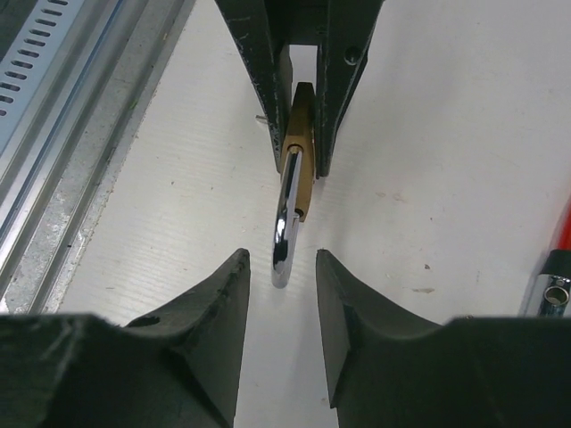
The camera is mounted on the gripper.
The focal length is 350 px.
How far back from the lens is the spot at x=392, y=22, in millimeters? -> Around 293 mm.
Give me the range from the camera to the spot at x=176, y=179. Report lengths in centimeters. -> It's 25.3 cm away.
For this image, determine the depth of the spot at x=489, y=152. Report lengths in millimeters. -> Its depth is about 265 mm.
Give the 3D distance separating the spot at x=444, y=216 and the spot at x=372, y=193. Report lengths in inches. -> About 2.2 in.
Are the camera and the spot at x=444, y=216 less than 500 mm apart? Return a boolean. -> True
